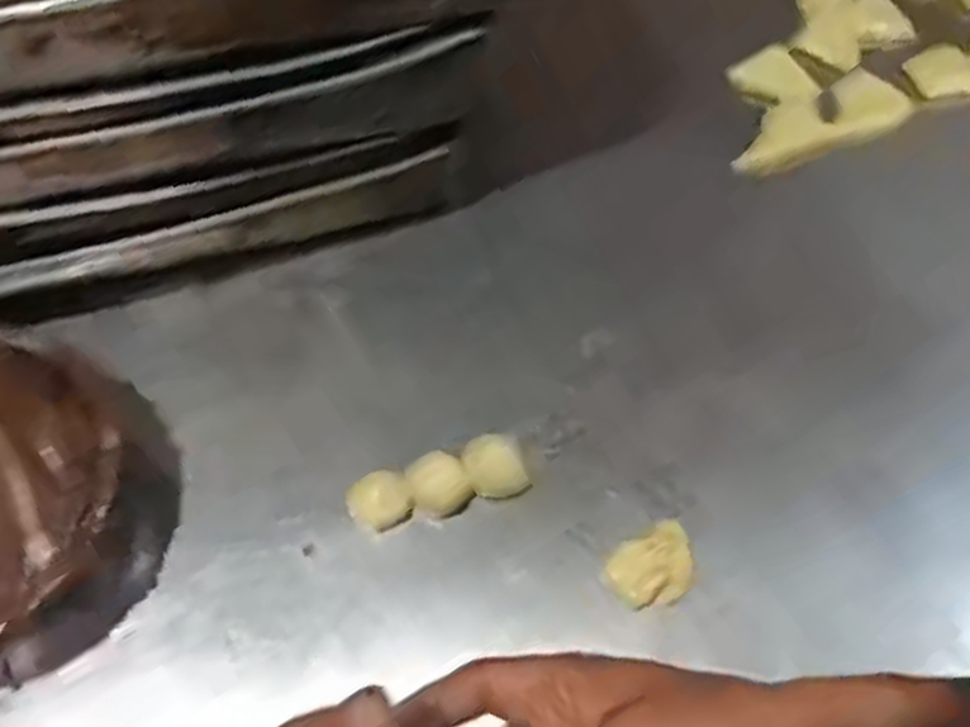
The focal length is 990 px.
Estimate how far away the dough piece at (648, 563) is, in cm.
51.9
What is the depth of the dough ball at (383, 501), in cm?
53.9
